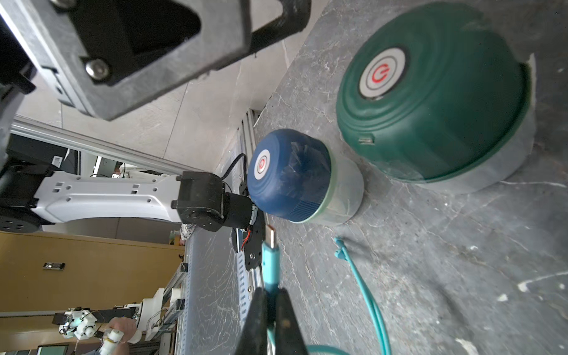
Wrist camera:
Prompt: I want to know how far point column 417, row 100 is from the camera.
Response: 10.3 centimetres or so.

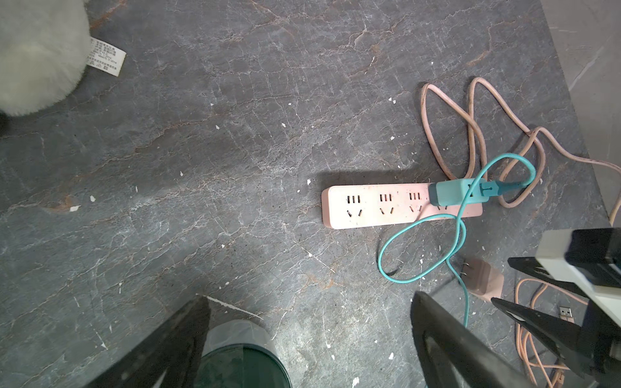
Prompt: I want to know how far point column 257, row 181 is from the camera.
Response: 23.8 centimetres or so.

